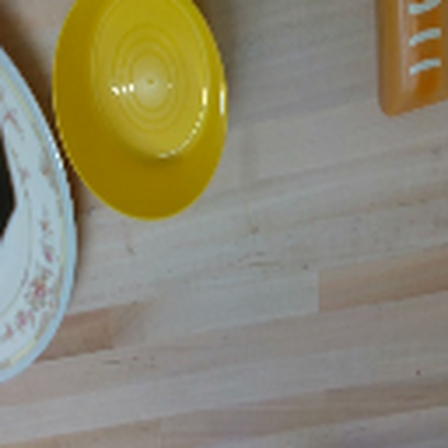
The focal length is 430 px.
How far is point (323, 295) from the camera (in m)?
0.41
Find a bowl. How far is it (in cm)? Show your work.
Pixel: (141, 89)
Edge pixels: (57, 110), (225, 110)
Size in the image = 225 - 57 = 168 px
Real size: about 12.1 cm
Distance = focal length * real size / size in the image = 430 * 12.1 / 168 = 31.0 cm
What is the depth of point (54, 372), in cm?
43.2
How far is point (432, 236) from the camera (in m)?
0.38
